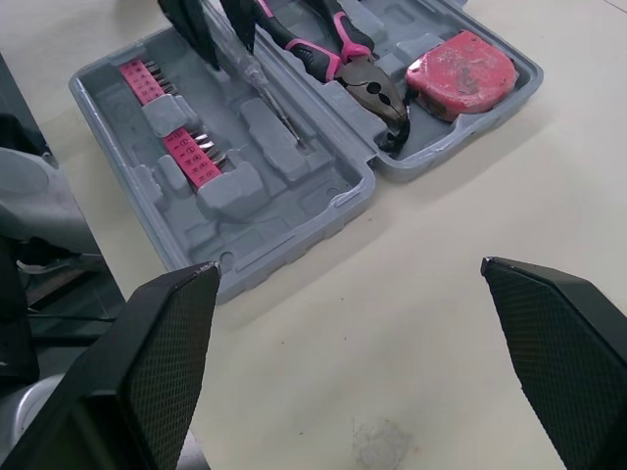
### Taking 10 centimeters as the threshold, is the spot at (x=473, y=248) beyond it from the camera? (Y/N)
Y.

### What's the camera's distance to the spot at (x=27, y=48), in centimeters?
I'd estimate 31.0 centimeters.

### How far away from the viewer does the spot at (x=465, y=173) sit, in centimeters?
Approximately 23.1 centimeters.

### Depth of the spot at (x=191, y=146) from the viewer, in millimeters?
Its depth is about 230 millimeters.

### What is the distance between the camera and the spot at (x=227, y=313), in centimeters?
About 20.3 centimeters.

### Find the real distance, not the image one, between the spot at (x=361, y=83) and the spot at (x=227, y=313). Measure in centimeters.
It's about 16.2 centimeters.

